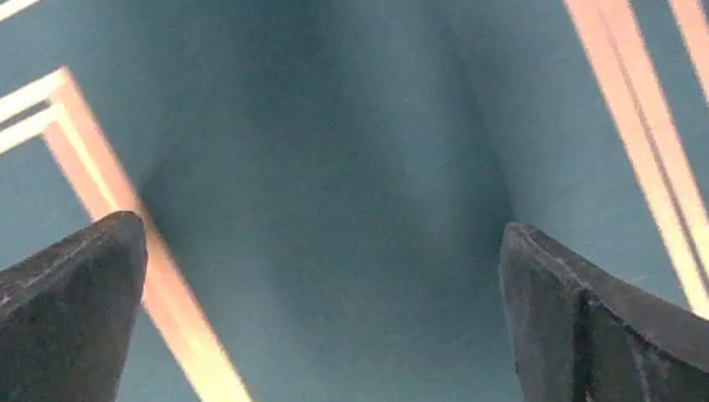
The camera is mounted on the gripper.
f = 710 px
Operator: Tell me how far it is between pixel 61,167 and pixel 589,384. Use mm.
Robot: Between pixel 61,167 and pixel 589,384, the distance is 113 mm.
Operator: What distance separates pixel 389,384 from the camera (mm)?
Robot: The camera is separated from pixel 389,384 by 166 mm.
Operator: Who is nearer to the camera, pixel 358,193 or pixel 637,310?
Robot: Comparing pixel 358,193 and pixel 637,310, the smaller distance from the camera belongs to pixel 637,310.
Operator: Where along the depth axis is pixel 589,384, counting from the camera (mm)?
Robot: Pixel 589,384 has a depth from the camera of 96 mm.
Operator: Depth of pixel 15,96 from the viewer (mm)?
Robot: The range from the camera to pixel 15,96 is 146 mm.
